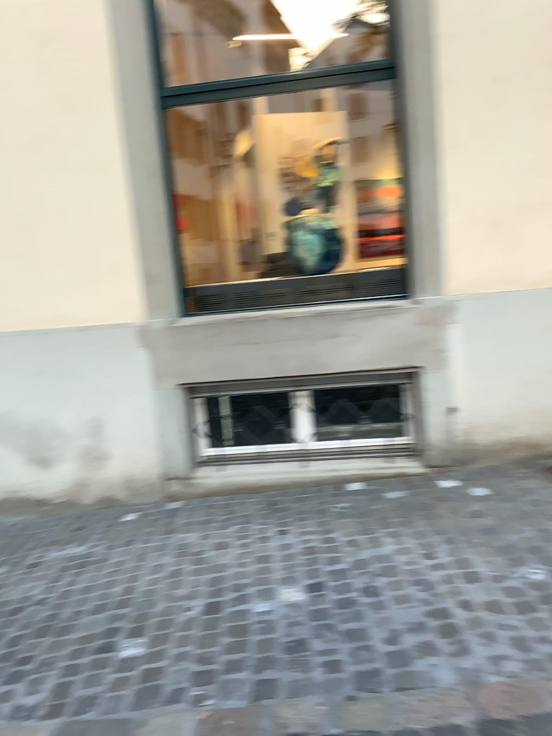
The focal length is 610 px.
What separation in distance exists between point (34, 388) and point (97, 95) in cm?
184

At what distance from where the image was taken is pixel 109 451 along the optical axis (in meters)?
3.93

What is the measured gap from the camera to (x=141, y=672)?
2.23 meters

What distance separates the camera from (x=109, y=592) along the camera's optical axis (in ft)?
9.30

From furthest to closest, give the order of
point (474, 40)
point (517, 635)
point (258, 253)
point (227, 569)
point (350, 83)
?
point (258, 253) > point (350, 83) > point (474, 40) > point (227, 569) > point (517, 635)

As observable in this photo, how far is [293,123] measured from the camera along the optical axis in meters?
4.07

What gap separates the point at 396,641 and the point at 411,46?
3059 millimetres

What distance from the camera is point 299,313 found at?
148 inches

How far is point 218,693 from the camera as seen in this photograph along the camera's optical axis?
2.07m

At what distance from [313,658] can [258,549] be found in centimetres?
92

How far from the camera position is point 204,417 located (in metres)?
4.07

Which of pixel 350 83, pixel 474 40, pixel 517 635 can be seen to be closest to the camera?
pixel 517 635

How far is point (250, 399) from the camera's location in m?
4.09

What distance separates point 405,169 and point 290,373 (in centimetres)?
139

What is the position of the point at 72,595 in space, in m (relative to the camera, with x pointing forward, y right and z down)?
(2.87, -0.95, 1.10)

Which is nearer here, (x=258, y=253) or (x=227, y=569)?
(x=227, y=569)

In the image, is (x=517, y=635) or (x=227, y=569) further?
(x=227, y=569)

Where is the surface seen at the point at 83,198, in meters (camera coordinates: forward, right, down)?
(3.70, -1.16, -0.98)

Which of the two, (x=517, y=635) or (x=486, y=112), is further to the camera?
(x=486, y=112)

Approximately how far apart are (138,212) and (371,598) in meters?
2.57

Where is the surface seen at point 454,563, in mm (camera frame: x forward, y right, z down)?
(2637, 775, 880)

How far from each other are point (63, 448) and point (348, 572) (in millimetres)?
2137

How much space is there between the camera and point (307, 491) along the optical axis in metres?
3.75
